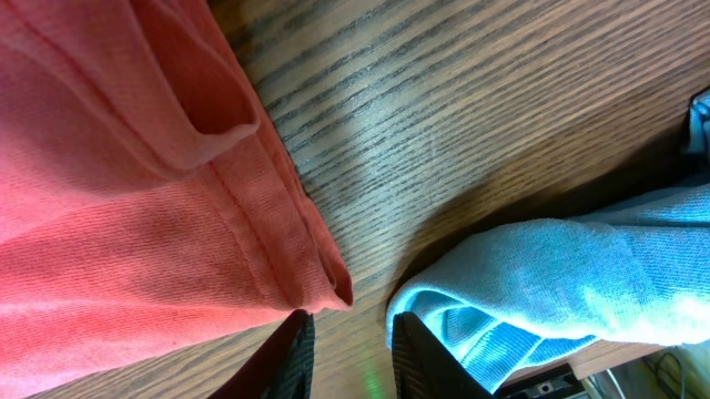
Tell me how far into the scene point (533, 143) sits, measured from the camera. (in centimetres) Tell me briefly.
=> The scene depth at point (533, 143) is 10.6 cm.
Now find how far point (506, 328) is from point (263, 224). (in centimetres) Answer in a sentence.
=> Taking depth into account, point (263, 224) and point (506, 328) are 10.8 cm apart.
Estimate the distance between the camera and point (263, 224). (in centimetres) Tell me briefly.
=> The camera is separated from point (263, 224) by 9.5 cm.
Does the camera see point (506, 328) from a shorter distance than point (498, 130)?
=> no
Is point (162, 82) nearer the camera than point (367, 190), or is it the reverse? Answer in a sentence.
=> For point (162, 82) versus point (367, 190), closer to the camera is point (162, 82).
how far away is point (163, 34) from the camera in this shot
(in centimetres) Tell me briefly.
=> Point (163, 34) has a depth from the camera of 6.4 cm.
